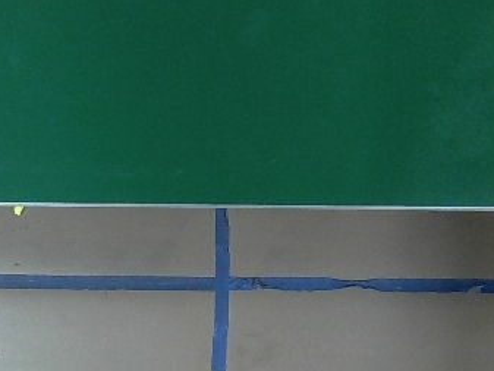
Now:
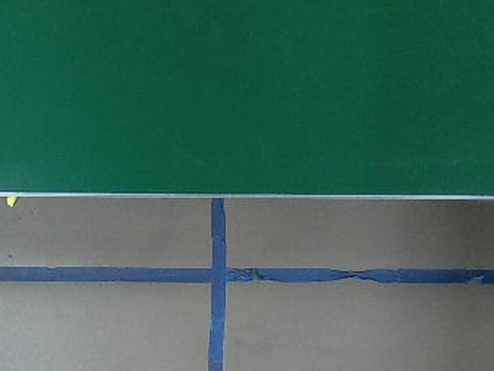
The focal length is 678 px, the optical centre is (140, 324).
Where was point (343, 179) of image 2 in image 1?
[345, 190]
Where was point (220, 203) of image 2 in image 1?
[224, 213]
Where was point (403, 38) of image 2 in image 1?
[404, 53]
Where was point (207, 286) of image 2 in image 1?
[210, 295]
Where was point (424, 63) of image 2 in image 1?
[424, 77]
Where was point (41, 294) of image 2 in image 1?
[47, 301]
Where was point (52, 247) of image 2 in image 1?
[58, 255]
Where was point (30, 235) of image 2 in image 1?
[36, 243]
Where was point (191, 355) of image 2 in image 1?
[194, 362]
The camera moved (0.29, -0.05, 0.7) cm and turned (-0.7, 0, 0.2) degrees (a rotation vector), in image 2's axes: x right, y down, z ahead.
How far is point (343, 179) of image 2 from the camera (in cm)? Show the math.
In image 1: (345, 190)
Lens distortion: small
With the camera's turn undone = (345, 190) rotated by (0.7, 0, -0.2) degrees = (345, 181)
Shift in x = 345 - 343 = 2 px, too small to triangulate
Estimated depth ≈ 39.2 cm
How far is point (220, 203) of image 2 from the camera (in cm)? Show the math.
In image 1: (224, 213)
Lens distortion: small
With the camera's turn undone = (224, 213) rotated by (0.7, 0, -0.2) degrees = (224, 204)
Shift in x = 224 - 220 = 4 px, too small to triangulate
Estimated depth ≈ 47.3 cm
